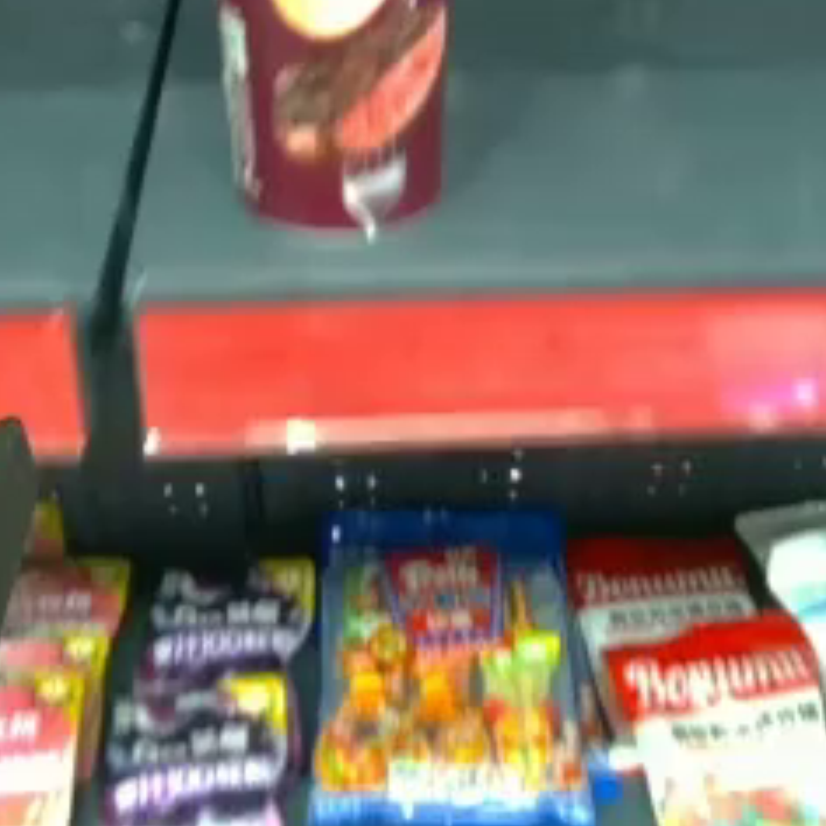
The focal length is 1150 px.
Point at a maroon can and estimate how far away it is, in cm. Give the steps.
Location: (327, 43)
Opposite edges: (222, 52), (449, 52)
Size in the image = 449 - 222 = 227 px
True size: about 6.2 cm
Distance from the camera = focal length * true size / size in the image = 1150 * 6.2 / 227 = 31.4 cm
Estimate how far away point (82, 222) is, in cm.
34.8
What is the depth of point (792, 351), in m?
0.328
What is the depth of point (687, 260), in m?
0.327
